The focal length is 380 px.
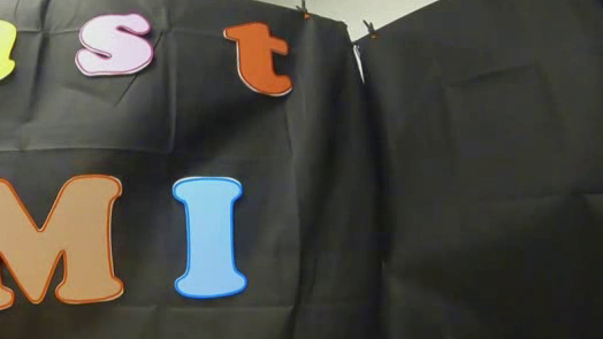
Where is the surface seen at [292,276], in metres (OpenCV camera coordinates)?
(-0.013, 0.243, 0.758)

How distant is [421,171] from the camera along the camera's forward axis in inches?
34.68

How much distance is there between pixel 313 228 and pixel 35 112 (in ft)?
2.17

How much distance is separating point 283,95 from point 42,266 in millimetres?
729

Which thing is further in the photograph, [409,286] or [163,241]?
[409,286]

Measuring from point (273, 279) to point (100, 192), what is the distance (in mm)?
395

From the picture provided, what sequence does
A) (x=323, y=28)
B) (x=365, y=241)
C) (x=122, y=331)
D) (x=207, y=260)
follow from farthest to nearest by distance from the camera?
(x=323, y=28) > (x=365, y=241) > (x=207, y=260) > (x=122, y=331)

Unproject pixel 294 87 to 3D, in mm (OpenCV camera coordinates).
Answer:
(-4, -246, 1009)

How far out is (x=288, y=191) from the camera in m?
0.84

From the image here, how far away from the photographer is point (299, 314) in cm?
74.4

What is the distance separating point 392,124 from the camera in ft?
3.21

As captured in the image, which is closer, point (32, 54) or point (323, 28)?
point (32, 54)

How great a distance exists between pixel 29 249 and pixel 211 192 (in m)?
0.38

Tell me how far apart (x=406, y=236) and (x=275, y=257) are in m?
0.33

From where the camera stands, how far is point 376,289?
0.86 m

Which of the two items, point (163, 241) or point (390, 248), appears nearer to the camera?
point (163, 241)

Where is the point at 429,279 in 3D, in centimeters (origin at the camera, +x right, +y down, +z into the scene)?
(30.0, 23.8, 78.5)

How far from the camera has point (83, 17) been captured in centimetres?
82.9

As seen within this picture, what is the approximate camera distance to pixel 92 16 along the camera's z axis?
2.763ft

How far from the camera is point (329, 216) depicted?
87.0 centimetres

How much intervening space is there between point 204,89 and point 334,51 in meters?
0.48

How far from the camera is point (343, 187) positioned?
3.028 feet

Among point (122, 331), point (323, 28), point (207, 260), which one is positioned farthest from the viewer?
point (323, 28)
